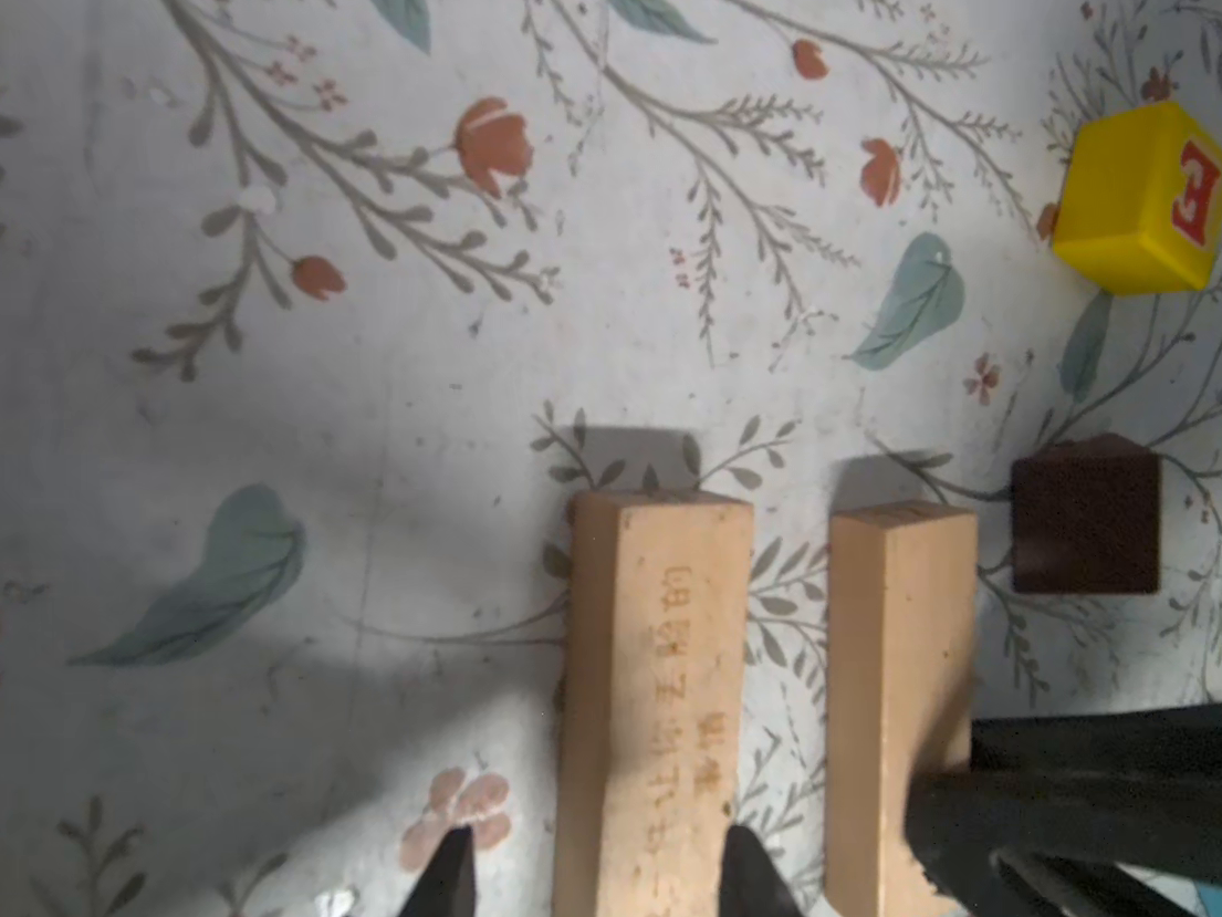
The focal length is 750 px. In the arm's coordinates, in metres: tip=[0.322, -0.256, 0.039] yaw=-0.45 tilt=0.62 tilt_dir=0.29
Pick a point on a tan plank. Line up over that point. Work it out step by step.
Tan plank: at (649, 733)
Going straight down, the gripper lands at: (510, 782)
Offset right in the picture: about 0.015 m
Offset up in the picture: about 0.010 m
Picture right, in the arm's axes = (cos(yaw), sin(yaw)) = (cos(-0.45), sin(-0.45)) = (0.900, -0.435)
Picture up, in the arm's axes = (-sin(yaw), cos(yaw)) = (0.435, 0.900)
Move = offset right * picture right + offset up * picture up = 0.015 * (0.900, -0.435) + 0.010 * (0.435, 0.900) = (0.018, 0.002) m
New position = tip + move = (0.322, -0.256) + (0.018, 0.002) = (0.340, -0.254) m
Distance to move = sqrt(0.018^2 + 0.002^2) = 0.018 m
Lined up before the move (within 0.02 m)? 0.018 < 0.02, so yes
